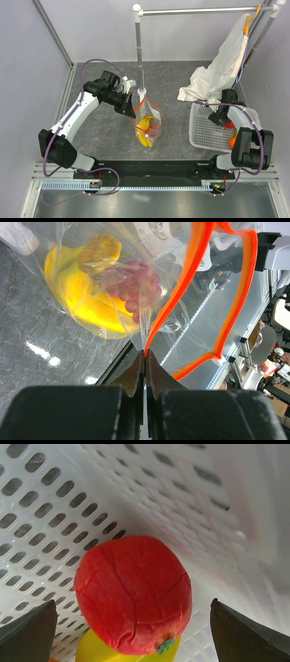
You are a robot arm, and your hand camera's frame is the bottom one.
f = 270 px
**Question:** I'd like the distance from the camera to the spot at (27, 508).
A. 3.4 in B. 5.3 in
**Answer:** B

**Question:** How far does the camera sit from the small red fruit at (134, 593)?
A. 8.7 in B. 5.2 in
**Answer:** B

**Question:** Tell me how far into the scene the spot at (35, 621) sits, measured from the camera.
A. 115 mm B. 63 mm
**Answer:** A

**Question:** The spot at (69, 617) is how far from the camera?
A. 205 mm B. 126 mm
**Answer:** A

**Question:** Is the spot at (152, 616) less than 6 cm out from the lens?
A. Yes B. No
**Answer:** B

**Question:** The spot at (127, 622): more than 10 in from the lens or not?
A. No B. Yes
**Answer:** A

